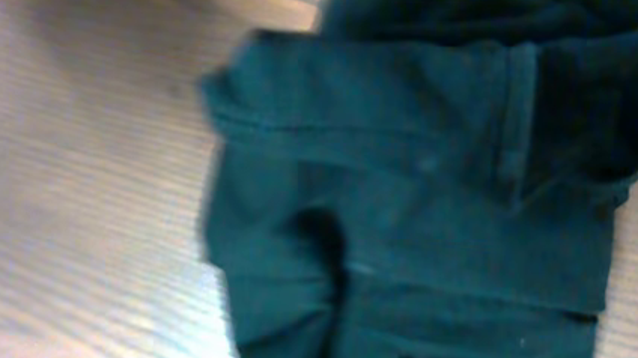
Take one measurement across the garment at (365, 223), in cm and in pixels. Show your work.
Actual size ≈ 17.1 cm
Edge pixels: (203, 225), (613, 221)
Size in the image = sqrt((613 - 203)^2 + (225 - 221)^2) = 410 px
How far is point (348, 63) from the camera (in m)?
0.186
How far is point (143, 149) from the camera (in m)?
0.228
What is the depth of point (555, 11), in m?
0.175
